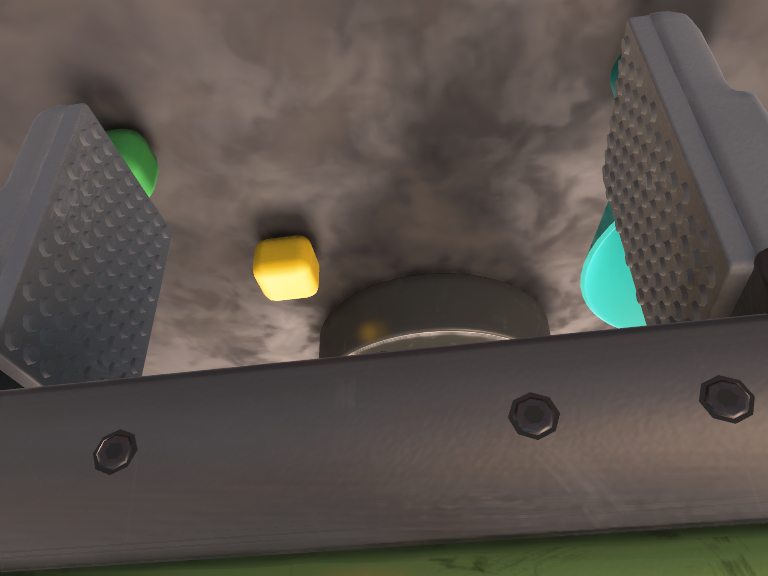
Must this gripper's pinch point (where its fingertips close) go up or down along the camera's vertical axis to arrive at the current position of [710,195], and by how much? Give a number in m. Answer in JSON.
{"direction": "down", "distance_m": 0.017}

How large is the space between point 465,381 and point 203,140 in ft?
1.007

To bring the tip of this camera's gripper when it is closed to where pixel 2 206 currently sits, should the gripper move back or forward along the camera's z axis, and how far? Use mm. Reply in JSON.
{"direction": "back", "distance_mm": 24}

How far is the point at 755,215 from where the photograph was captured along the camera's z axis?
7.9cm

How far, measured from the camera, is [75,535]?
0.064 metres

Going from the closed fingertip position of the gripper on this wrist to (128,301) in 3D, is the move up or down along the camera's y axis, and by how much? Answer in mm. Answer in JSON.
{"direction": "down", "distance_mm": 31}

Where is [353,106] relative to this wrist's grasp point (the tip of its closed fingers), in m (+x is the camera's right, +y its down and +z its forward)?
(-0.011, -0.062, 0.198)

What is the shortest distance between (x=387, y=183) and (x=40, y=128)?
0.266m

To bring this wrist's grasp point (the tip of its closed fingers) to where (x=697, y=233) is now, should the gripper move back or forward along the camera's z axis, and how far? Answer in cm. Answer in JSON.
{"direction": "back", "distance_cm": 4.4}

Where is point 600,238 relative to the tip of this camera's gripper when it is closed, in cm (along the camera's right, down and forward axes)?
(8.2, 1.1, 10.5)

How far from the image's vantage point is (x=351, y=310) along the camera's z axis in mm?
452

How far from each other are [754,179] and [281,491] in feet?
0.226

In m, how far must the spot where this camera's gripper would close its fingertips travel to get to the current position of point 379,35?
0.187

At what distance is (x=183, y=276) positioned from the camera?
0.439 meters

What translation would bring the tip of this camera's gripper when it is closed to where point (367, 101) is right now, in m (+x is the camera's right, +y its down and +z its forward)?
(-0.004, -0.064, 0.196)

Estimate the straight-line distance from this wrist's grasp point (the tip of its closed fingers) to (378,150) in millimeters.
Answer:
227

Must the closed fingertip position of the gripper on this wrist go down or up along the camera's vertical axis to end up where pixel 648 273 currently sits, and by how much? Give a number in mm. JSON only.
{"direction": "down", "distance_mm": 26}

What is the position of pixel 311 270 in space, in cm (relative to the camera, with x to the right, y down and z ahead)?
(-4.4, -1.1, 39.7)

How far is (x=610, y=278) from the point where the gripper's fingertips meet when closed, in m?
0.182

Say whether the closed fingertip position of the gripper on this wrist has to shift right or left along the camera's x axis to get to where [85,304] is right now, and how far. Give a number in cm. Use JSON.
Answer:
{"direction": "left", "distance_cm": 4.7}
